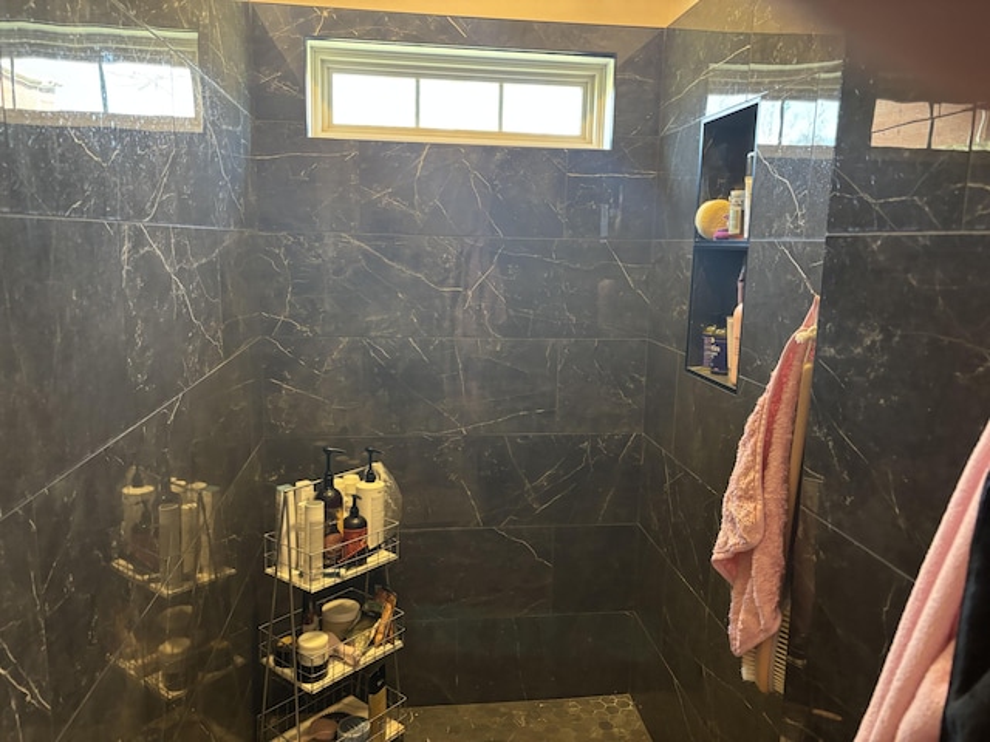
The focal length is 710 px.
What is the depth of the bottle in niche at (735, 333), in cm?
202.0
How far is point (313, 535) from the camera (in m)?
2.178
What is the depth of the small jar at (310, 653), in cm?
221.1
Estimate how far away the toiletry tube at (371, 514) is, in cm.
232.2
